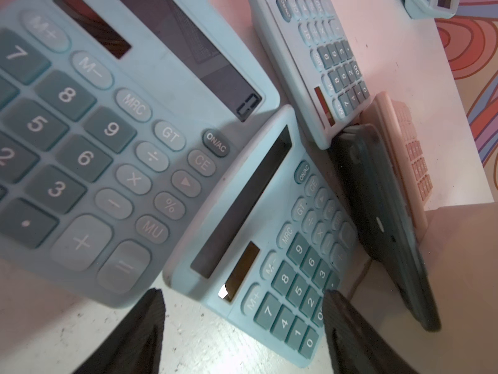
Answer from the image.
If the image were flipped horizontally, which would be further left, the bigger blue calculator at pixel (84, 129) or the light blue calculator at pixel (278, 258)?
the light blue calculator
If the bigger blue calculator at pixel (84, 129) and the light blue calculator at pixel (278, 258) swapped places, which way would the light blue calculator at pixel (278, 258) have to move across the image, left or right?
left
